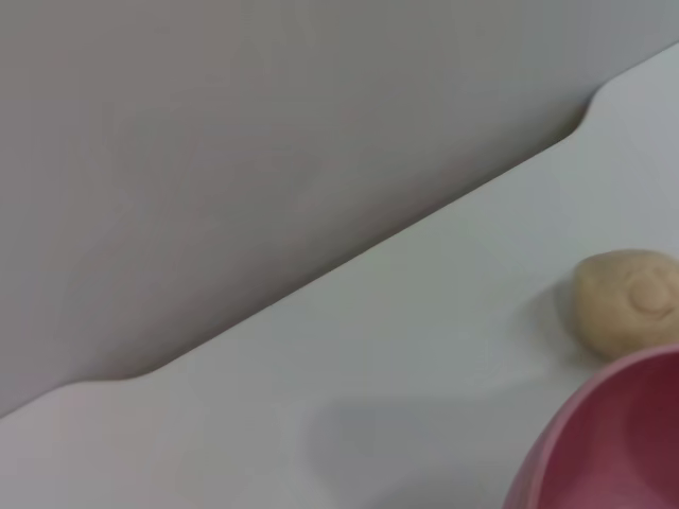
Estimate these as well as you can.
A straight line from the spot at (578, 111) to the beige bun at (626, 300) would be 21.6 cm long.
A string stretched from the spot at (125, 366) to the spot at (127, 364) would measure 0.2 cm.
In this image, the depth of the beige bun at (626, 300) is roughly 30.7 cm.
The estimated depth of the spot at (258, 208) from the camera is 36.7 cm.
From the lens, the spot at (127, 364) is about 40.2 cm away.
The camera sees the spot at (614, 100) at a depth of 46.1 cm.
